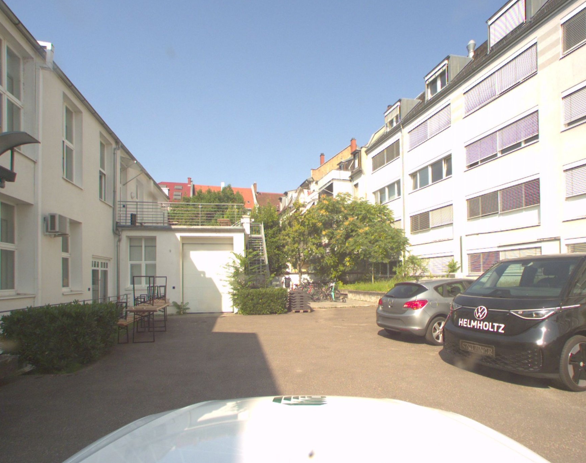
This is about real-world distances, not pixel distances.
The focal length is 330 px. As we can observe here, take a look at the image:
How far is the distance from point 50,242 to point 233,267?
25.7 feet

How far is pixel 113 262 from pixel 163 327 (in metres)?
6.41

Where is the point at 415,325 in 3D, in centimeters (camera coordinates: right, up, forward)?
(269, -204, 695)

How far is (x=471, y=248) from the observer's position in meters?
18.4

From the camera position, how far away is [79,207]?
38.2ft

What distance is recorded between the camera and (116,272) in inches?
576

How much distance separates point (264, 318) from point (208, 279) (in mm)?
4896

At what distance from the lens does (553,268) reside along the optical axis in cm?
601

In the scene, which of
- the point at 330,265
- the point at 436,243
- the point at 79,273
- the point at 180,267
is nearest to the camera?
the point at 79,273

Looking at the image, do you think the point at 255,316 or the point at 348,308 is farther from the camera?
the point at 348,308

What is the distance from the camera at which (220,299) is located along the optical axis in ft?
52.2

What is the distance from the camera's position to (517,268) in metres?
5.27

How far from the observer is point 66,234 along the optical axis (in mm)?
9853

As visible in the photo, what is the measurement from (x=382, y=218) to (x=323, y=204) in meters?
4.19

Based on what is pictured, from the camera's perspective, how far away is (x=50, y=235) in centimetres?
964

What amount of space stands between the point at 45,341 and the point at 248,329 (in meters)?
5.20

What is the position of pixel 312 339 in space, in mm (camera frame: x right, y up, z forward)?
(473, -2610, 7711)

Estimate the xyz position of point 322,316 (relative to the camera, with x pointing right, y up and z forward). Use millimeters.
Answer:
(1174, -3366, 12717)

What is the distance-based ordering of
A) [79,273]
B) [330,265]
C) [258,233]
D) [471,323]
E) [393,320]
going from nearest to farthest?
[471,323] < [393,320] < [79,273] < [330,265] < [258,233]

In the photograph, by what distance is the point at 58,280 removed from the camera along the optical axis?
9.92 m

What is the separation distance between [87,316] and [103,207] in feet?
31.9

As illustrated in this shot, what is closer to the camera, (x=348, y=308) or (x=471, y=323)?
(x=471, y=323)
